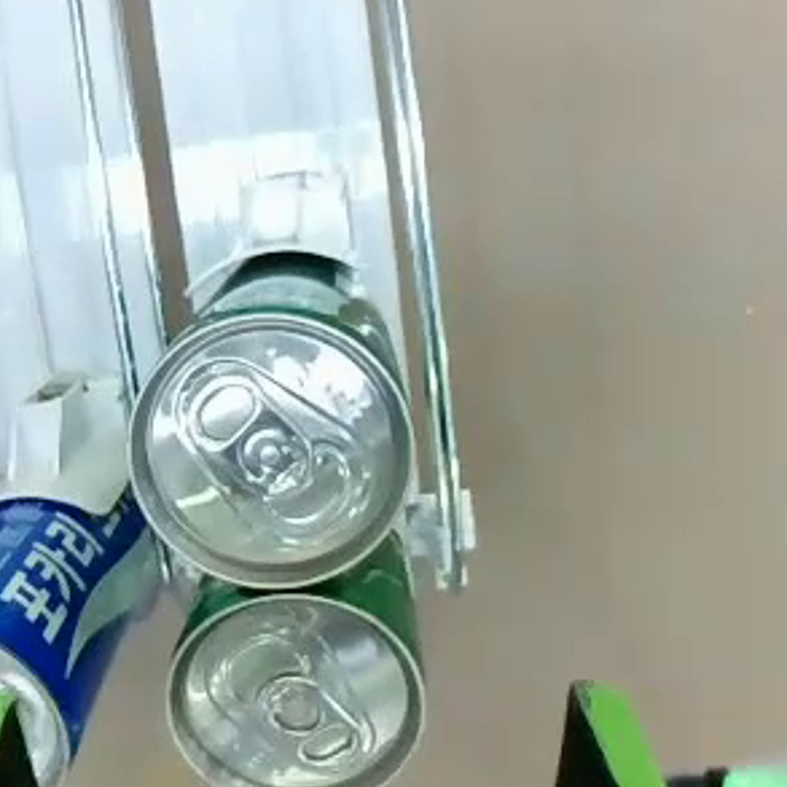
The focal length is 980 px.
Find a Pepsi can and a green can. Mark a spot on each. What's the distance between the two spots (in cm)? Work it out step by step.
Pepsi can: at (28, 605), depth ≈ 20.2 cm
Green can: at (296, 686), depth ≈ 18.3 cm
Offset in the image plane ≈ 5.9 cm
Depth offset = 20.2 - 18.3 = 1.9 cm
Distance = √(offset in the image plane² + depth offset²) = √(5.9² + 1.9²) = 6.2 cm
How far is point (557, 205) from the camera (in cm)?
29.8
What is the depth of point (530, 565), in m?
0.33
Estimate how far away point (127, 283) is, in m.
0.30
